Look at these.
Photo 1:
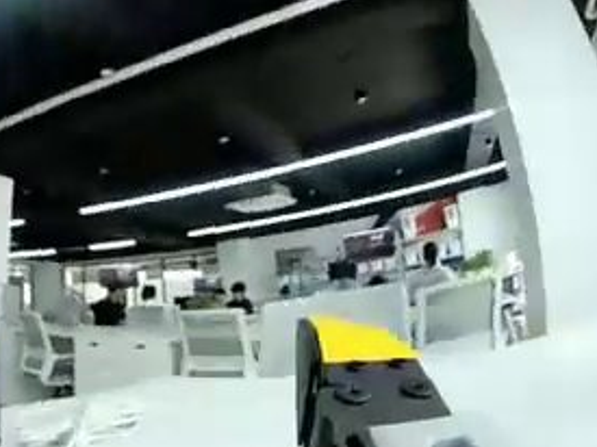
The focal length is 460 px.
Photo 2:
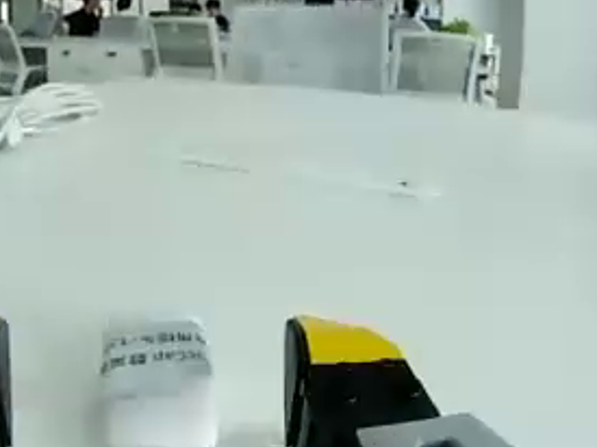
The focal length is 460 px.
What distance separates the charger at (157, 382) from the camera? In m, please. 0.13 meters
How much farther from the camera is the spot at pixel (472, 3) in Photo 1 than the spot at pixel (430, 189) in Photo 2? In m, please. 2.25 meters
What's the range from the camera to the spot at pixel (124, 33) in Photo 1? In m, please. 2.76 meters
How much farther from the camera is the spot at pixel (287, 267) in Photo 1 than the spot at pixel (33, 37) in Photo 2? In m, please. 2.32 meters
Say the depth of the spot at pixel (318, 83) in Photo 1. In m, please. 3.81 meters
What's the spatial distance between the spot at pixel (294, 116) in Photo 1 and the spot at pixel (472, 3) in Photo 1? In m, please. 2.09 meters
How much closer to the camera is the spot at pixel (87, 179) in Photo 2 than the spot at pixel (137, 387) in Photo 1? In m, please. 0.68 meters
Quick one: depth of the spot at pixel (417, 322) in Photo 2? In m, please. 0.23 meters
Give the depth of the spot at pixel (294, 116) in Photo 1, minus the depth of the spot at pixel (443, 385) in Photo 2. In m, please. 4.10 meters
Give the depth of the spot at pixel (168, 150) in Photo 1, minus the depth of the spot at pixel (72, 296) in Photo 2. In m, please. 4.43 meters
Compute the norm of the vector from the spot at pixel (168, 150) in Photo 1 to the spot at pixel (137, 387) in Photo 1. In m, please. 3.91 meters
